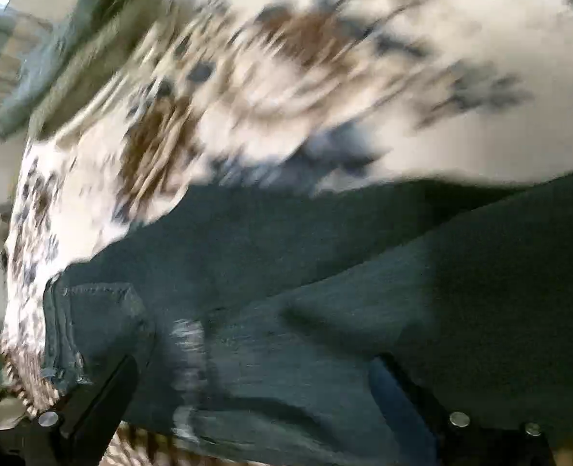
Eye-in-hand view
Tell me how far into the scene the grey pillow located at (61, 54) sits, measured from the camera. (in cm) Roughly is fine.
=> 26
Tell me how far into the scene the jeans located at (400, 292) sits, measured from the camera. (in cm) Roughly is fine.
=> 13
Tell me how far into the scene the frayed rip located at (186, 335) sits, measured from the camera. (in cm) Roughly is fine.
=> 18
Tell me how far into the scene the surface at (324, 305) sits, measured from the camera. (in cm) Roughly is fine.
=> 15
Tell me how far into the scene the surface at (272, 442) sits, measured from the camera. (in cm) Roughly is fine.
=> 14
